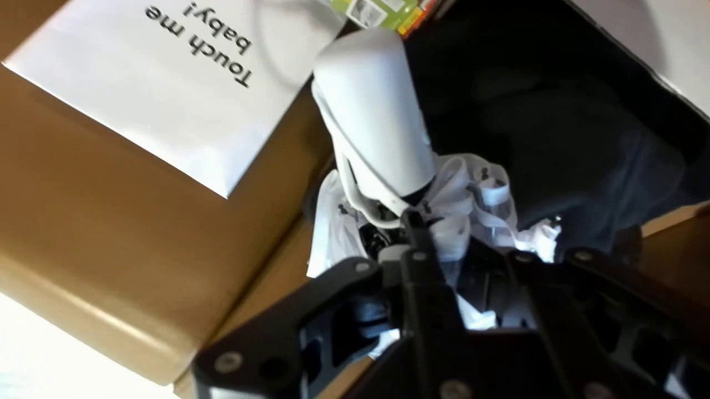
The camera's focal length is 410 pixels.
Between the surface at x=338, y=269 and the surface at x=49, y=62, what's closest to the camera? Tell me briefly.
The surface at x=338, y=269, by the look of it.
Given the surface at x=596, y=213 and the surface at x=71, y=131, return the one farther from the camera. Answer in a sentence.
I think the surface at x=71, y=131.
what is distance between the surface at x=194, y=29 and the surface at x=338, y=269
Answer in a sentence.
It comes to 16.7 inches.
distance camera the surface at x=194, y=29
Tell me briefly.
Around 17.5 inches.
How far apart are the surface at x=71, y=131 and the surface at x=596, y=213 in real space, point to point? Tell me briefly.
Somewhere around 18.1 inches.
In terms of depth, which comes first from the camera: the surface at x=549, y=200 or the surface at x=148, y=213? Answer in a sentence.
The surface at x=549, y=200 is nearer.
